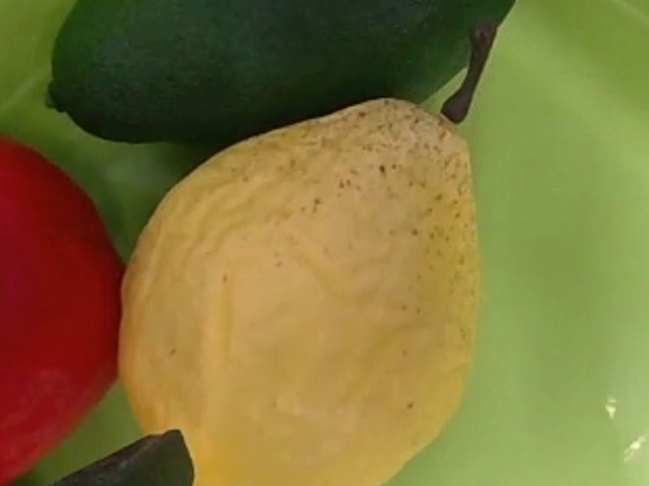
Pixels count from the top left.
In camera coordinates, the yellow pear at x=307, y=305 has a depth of 6.1 inches.
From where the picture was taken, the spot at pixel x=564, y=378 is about 8.5 inches away.
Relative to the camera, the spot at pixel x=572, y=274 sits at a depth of 8.5 inches.
